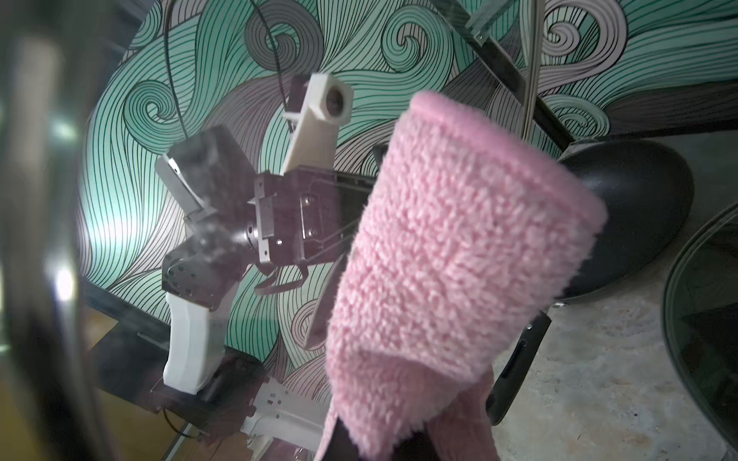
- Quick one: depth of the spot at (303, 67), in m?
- It's roughly 0.613 m from the lens.
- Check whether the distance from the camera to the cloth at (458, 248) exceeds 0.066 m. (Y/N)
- N.
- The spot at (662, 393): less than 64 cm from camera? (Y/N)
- Y.
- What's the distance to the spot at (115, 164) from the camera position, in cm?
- 59.8 cm or so.
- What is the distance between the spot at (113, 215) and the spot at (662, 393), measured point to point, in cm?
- That's roughly 103.7 cm.
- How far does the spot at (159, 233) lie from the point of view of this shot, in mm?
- It's 643 mm away.
